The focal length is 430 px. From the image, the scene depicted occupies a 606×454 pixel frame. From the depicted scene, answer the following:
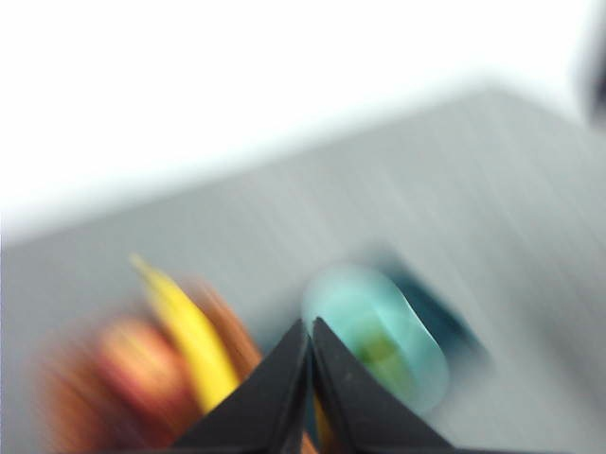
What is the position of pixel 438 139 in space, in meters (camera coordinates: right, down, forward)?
(0.256, -0.176, 0.856)

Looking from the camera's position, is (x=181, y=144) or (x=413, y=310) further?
(x=181, y=144)

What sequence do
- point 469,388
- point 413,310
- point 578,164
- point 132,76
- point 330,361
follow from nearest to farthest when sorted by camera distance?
point 330,361 → point 469,388 → point 413,310 → point 132,76 → point 578,164

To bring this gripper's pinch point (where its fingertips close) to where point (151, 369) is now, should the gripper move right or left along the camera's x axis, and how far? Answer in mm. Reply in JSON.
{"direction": "left", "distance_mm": 153}

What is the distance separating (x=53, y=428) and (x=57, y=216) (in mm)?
387

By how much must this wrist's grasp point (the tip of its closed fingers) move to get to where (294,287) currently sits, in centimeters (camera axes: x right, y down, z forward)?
(-2.2, 5.1, 46.1)

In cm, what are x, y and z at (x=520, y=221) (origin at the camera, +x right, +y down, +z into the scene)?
(33.8, -1.0, 69.5)

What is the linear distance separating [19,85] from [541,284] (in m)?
0.74

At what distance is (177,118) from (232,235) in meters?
0.22

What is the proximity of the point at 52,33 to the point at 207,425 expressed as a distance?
0.61m

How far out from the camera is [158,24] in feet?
1.98

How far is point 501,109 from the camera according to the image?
938 mm

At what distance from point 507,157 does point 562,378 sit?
45.1cm

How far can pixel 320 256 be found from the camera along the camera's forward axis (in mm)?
627

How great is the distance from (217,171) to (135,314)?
30.2 cm

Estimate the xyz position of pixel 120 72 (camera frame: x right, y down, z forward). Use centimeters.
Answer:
(-26.7, -22.0, 61.1)

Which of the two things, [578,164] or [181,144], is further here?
[578,164]

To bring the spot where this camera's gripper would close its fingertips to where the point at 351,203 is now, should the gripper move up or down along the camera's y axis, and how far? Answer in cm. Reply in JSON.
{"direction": "up", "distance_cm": 6.9}

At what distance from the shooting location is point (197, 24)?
63.7 cm

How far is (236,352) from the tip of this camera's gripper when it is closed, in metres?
0.35

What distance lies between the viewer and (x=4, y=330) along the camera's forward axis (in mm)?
517

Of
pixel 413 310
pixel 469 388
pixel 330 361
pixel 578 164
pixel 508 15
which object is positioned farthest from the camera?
pixel 508 15

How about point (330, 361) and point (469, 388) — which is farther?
point (469, 388)

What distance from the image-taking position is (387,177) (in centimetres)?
76.5

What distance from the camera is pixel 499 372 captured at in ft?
1.65

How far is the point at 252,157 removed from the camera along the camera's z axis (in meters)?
0.79

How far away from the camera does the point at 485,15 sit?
0.95 m
